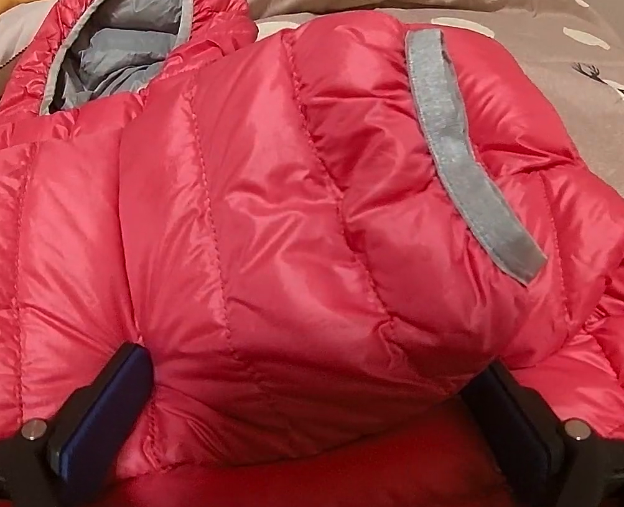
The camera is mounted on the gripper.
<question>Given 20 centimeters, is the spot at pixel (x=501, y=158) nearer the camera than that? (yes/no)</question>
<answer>Yes.</answer>
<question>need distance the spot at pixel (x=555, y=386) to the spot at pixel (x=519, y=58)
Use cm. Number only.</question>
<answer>28.5</answer>
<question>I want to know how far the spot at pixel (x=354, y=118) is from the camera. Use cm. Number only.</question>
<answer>8.2</answer>
